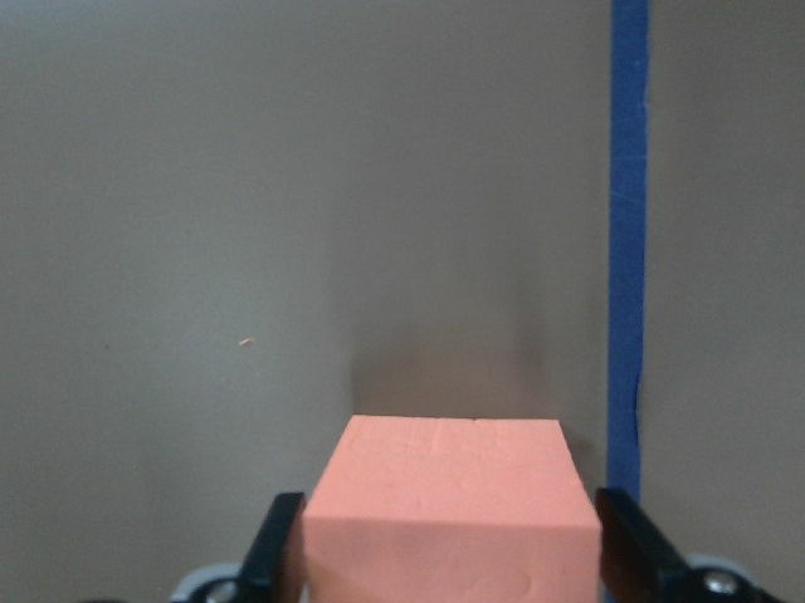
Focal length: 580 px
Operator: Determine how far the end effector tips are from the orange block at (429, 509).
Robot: About 4 centimetres.
